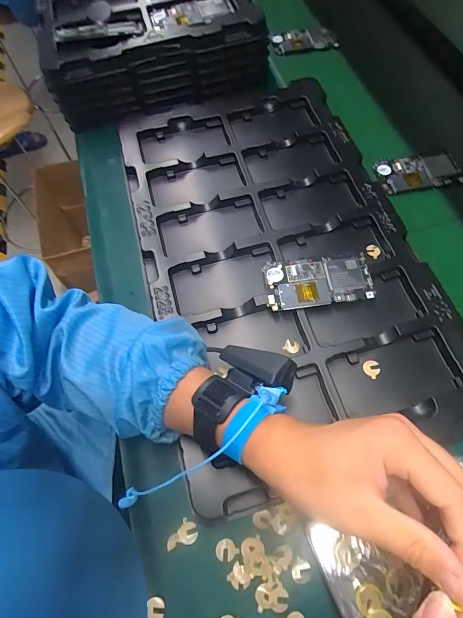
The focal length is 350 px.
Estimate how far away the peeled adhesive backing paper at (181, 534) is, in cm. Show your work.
Endpoints: (193, 521), (168, 552)
Actual size ≈ 3.7 cm
Apparent size = √((193 − 168)² + (552 − 521)²) = 40 px
Depth = focal length × actual size ÷ apparent size = 350 × 3.7 ÷ 40 = 32.4 cm
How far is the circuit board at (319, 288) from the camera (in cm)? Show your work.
Endpoints: (267, 288), (370, 274)
Actual size ≈ 12.3 cm
Apparent size = √((370 − 267)² + (288 − 274)²) = 104 px
Depth = focal length × actual size ÷ apparent size = 350 × 12.3 ÷ 104 = 41.4 cm
